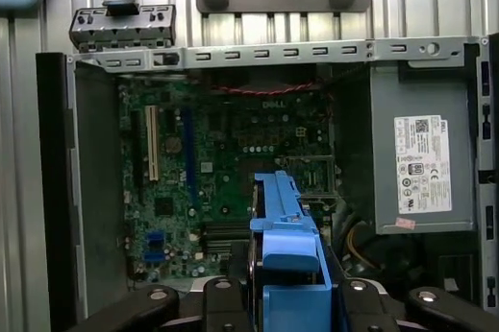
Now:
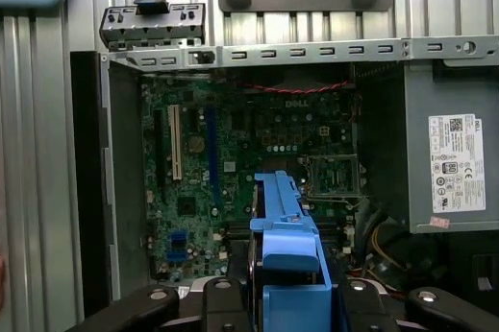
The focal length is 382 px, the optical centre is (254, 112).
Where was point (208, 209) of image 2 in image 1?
[185, 210]
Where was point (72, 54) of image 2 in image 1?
[38, 55]
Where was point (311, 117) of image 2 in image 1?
[288, 118]
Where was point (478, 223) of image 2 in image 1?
[444, 224]
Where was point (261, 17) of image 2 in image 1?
[239, 18]
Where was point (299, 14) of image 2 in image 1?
[277, 15]
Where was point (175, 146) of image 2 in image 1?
[151, 147]
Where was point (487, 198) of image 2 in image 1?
[453, 199]
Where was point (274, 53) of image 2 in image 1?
[238, 54]
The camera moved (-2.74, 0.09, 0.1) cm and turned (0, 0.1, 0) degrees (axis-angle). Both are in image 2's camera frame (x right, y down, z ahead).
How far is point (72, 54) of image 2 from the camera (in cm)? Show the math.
Match in image 1: (38, 55)
Lens distortion: small
Corrected for the turn = (38, 55) rotated by (0, -0.1, 0) degrees = (37, 55)
Disparity in x = 37 - 72 = -35 px
Pixels from centre = 37 - 254 = -217 px
Depth = (focal length · move right - pixels from centre · move ahead) / disparity = (382 · (-2.74) - (-217) · 0.1) / (-35) = (-1046.68 - (-21.7)) / (-35) = -1024.98 / (-35) = 29.3 cm
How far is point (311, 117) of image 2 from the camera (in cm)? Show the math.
Match in image 1: (288, 118)
Lens distortion: small
Corrected for the turn = (288, 118) rotated by (0, -0.1, 0) degrees = (287, 118)
Disparity in x = 287 - 311 = -24 px
Pixels from centre = 287 - 254 = 33 px
Depth = (focal length · move right - pixels from centre · move ahead) / disparity = (382 · (-2.74) - 33 · 0.1) / (-24) = (-1046.68 - 3.3) / (-24) = -1049.98 / (-24) = 43.7 cm
